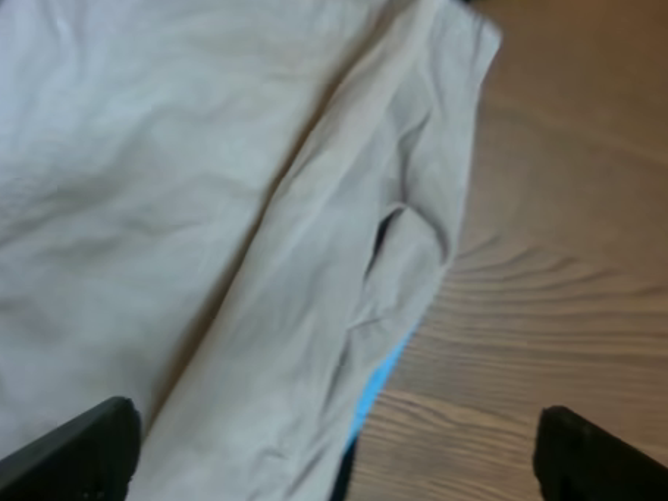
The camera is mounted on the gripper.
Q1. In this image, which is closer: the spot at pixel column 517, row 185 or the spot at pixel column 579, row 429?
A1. spot at pixel column 579, row 429

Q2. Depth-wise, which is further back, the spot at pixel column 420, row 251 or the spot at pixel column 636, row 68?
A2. spot at pixel column 636, row 68

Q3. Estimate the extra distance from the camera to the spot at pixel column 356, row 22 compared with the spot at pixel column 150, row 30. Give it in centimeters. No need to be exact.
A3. 4

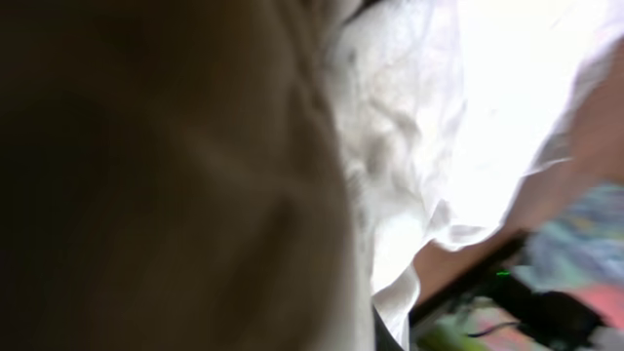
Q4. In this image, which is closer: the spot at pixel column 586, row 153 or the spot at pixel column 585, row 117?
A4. spot at pixel column 585, row 117

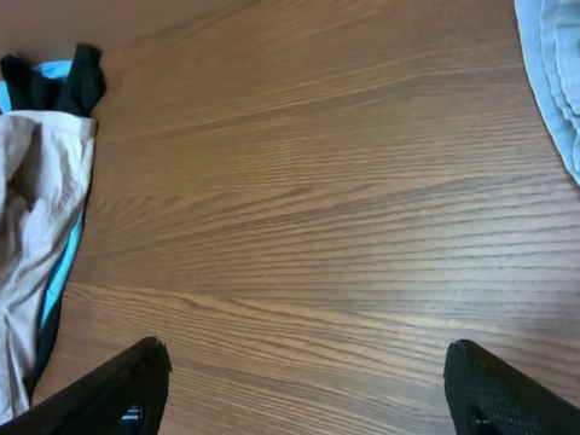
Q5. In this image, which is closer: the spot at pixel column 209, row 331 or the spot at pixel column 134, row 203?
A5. spot at pixel column 209, row 331

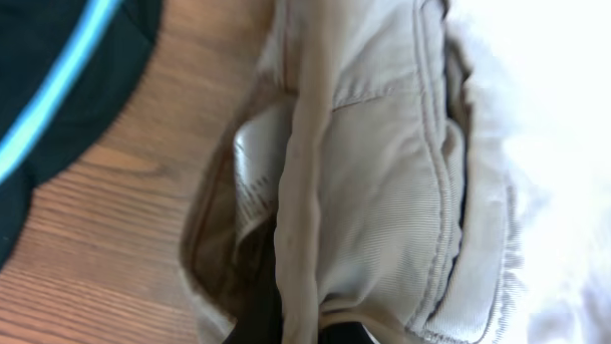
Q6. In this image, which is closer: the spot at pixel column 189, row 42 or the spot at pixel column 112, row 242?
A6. spot at pixel column 189, row 42

